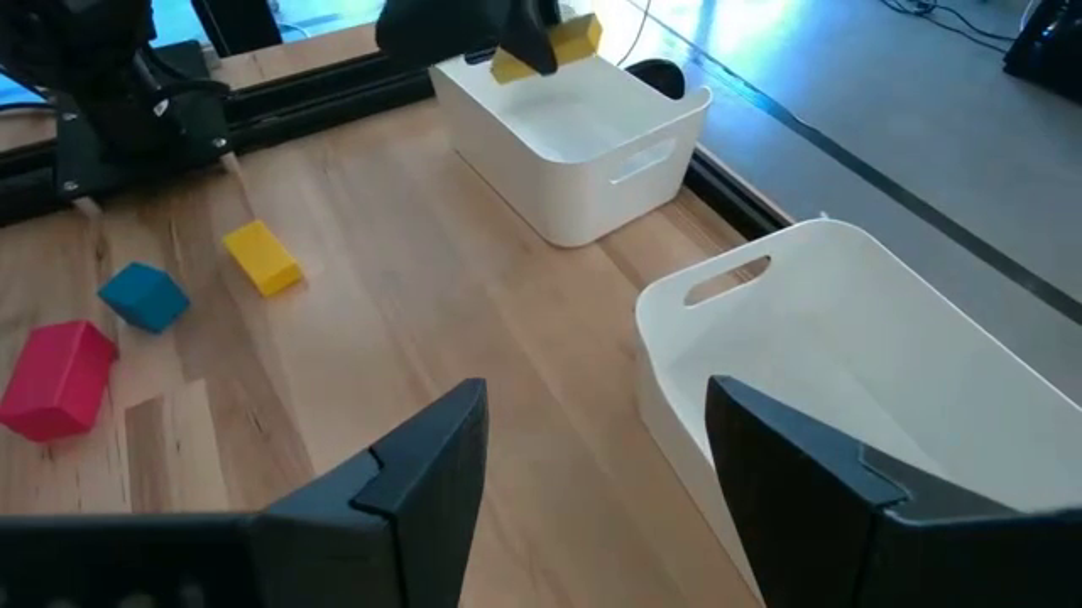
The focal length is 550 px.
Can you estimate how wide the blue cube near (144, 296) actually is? 0.044 meters
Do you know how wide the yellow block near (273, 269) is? 0.029 meters
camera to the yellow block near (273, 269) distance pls 0.369 meters
